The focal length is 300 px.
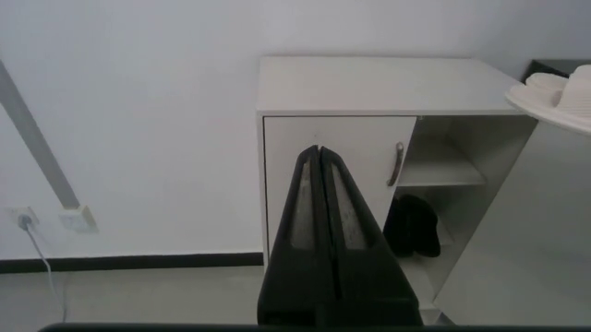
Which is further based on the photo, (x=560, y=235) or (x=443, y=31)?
(x=443, y=31)

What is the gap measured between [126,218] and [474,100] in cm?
100.1

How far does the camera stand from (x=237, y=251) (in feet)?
3.65

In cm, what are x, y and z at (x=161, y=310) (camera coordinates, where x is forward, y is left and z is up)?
(102.7, 45.2, -47.5)

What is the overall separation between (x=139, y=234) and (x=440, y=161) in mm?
955

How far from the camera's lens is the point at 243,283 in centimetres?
109.7

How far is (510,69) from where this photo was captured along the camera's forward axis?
0.76 metres

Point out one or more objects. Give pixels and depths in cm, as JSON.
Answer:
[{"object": "white cabinet", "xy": [370, 83], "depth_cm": 56.6}]

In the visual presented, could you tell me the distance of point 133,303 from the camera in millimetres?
1039

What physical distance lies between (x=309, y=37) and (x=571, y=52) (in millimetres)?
652

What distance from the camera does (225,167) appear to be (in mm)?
877

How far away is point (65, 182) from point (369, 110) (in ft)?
2.89

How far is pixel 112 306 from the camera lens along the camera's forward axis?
1.03 metres

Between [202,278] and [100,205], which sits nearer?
[100,205]

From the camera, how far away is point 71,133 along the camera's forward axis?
0.78 m

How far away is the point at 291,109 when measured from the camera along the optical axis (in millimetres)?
459

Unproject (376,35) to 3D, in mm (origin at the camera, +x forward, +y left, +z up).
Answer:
(691, -187, 310)

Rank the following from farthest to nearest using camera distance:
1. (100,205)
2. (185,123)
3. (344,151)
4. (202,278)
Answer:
(202,278)
(100,205)
(185,123)
(344,151)
